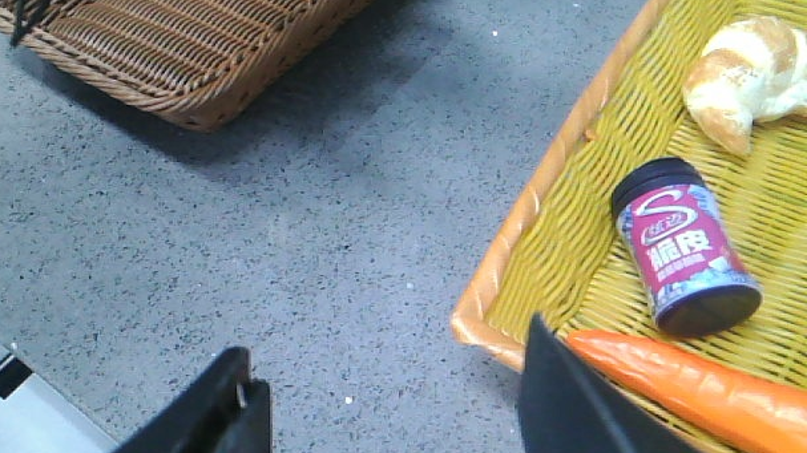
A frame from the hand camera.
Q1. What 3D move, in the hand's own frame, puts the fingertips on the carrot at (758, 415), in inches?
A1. Right 6.0 in, down 4.0 in and forward 5.0 in

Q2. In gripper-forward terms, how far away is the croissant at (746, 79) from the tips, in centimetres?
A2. 28.3 cm

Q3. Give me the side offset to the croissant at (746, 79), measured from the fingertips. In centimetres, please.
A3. Right 20.6 cm

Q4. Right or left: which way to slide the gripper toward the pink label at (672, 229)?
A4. Right

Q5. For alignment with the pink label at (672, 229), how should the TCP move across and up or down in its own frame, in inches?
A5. Right 5.3 in and down 1.9 in

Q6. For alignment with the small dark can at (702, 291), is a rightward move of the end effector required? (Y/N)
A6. Y

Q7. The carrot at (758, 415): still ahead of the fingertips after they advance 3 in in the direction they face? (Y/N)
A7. Y

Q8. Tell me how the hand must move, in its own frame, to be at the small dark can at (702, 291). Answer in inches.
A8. Right 5.5 in, down 2.5 in and forward 6.4 in

